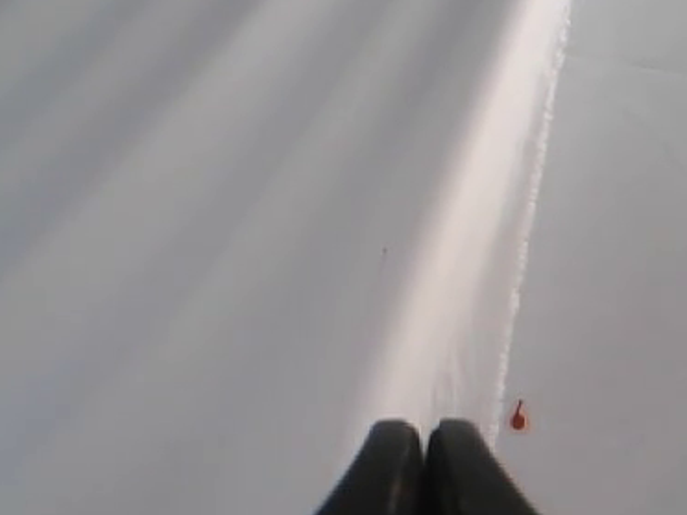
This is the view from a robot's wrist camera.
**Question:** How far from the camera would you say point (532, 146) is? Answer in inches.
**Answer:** 28.1 in.

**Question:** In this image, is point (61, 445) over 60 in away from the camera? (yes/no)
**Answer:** No.

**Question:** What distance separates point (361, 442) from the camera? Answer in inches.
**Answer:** 28.9 in.

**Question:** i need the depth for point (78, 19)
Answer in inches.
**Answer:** 31.6 in.

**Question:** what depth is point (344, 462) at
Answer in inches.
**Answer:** 29.1 in.

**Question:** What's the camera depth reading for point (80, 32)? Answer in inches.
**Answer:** 31.6 in.

